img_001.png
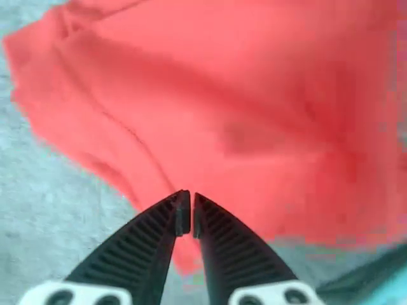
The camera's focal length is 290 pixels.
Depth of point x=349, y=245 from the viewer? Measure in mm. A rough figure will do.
Approximately 200mm
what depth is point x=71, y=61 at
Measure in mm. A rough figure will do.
Approximately 150mm
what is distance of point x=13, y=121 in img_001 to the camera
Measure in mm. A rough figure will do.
Approximately 167mm
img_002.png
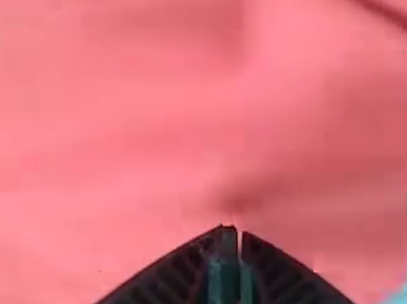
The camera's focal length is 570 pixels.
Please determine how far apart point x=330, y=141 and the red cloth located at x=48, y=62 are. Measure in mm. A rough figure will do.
Approximately 68mm
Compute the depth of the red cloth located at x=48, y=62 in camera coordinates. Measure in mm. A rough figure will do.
Approximately 137mm
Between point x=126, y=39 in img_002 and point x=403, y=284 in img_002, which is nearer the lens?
Point x=126, y=39 in img_002
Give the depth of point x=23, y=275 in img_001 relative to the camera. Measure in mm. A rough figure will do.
Approximately 231mm
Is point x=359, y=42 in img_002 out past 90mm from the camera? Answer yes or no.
Yes
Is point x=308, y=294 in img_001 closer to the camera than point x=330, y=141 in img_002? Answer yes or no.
Yes
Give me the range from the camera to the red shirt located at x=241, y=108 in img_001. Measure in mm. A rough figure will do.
Approximately 158mm
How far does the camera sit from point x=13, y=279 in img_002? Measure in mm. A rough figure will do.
Approximately 174mm
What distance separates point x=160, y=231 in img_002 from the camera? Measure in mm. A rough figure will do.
Approximately 157mm
